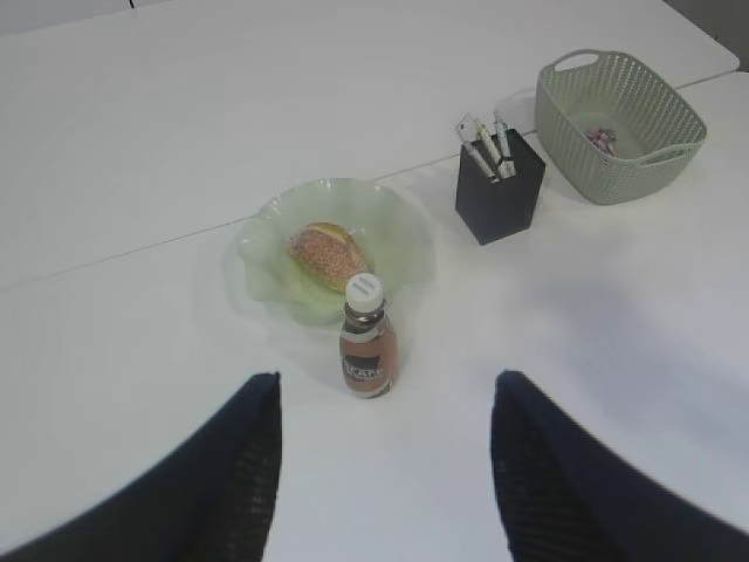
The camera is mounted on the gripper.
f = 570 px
Input: Would the bottle at (368, 334) make it through a 7 cm-wide passage?
Output: yes
Input: I want to know how far the bottle at (368, 334) is from the camera. Measure in cm.
Output: 51.3 cm
